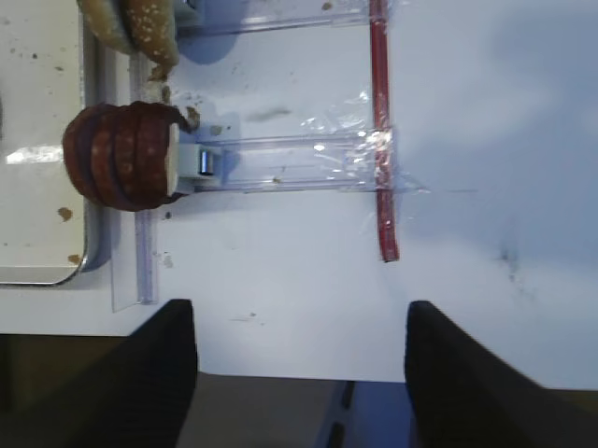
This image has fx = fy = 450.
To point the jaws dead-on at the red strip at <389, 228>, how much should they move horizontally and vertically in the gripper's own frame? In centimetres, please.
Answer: right by 5.6, down by 4.2
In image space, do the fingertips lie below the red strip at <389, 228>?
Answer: yes
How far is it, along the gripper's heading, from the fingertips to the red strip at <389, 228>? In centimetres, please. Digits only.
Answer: 16.4
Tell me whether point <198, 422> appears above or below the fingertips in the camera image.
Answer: below
